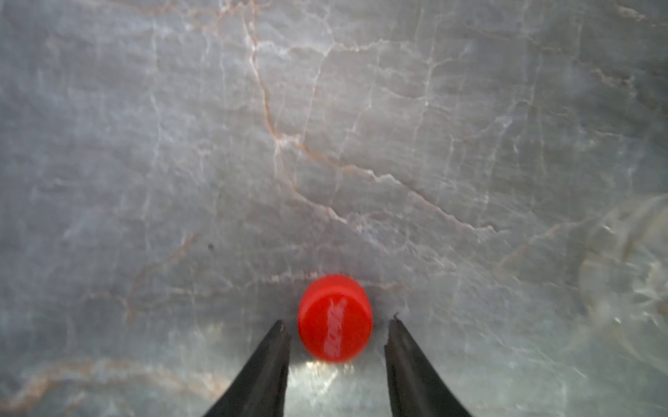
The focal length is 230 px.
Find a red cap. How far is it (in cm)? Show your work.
Position in the image: (335, 319)
Endpoints: (298, 318), (372, 318)
Apparent span = 372 - 298 = 74 px
Real span ≈ 2.8 cm
Depth = focal length · real span / apparent span = 230 · 2.8 / 74 = 8.7 cm
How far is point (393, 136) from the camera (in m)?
0.094
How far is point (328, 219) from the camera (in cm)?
9.5
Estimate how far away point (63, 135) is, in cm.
8.9
